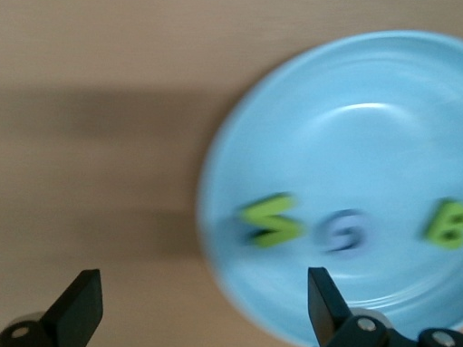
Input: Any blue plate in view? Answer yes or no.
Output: yes
